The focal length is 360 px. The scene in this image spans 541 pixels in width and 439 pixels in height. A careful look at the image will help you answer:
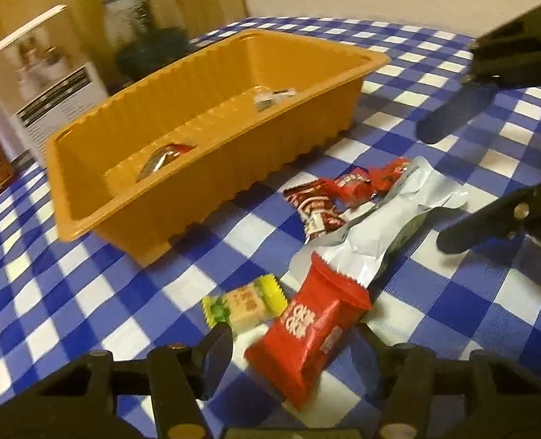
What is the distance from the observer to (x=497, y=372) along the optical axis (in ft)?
0.233

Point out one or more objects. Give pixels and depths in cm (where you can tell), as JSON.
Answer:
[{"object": "orange tray", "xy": [119, 188]}, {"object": "red packet", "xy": [303, 347], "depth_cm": 15.0}, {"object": "blue-checked tablecloth", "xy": [60, 294], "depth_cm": 24.3}]

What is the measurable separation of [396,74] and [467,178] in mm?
198

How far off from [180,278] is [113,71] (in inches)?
19.92

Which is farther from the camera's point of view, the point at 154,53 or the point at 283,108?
the point at 154,53

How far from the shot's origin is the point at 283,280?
21.3 centimetres

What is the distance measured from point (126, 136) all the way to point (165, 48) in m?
0.229

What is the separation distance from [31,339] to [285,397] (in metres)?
0.196

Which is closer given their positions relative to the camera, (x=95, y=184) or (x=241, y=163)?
(x=241, y=163)

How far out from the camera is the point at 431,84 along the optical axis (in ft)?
1.133

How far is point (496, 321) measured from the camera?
0.509 ft

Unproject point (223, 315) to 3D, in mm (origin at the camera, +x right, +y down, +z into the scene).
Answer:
(-26, 52, 190)

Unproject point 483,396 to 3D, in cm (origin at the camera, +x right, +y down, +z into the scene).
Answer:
(4.5, 3.8, 6.1)

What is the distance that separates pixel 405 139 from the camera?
0.926 ft

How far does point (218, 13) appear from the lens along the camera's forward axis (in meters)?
0.675

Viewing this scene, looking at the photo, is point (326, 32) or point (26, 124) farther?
point (326, 32)

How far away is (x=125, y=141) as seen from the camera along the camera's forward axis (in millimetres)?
361

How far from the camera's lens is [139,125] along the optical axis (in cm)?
36.3
